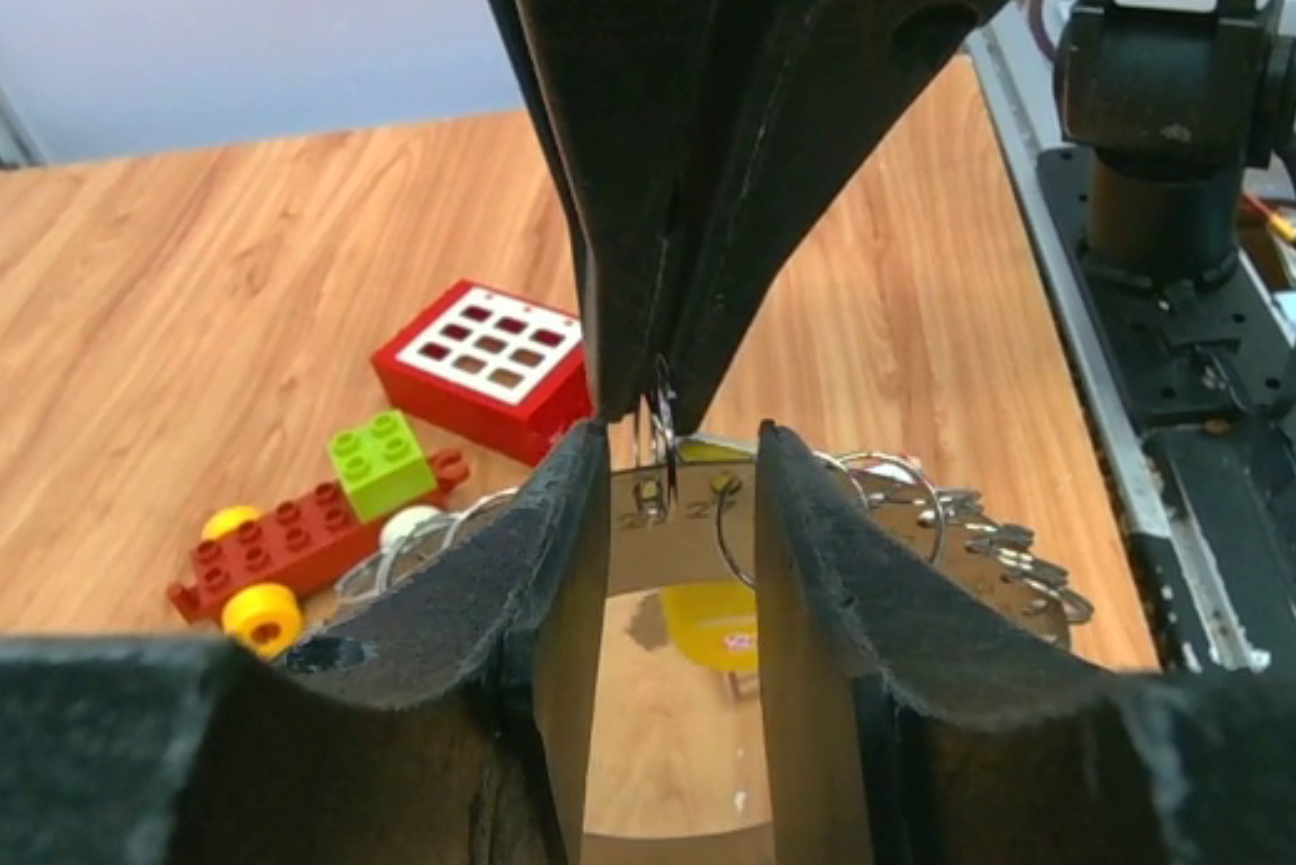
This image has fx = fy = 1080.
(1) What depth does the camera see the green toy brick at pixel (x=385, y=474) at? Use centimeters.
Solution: 41.2 cm.
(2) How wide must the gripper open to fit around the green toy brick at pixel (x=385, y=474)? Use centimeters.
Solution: 3.1 cm.
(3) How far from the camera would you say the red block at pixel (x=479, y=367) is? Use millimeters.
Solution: 471 mm.
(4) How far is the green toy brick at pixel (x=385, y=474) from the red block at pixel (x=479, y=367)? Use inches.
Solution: 2.9 in.
